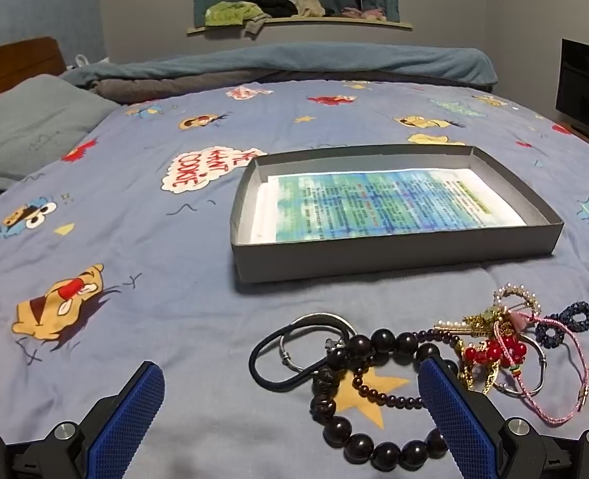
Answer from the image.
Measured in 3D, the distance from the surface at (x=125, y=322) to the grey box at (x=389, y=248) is 19.7 cm.
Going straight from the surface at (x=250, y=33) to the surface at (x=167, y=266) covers 225.5 cm.
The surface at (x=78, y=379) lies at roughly 15.5 cm from the camera.
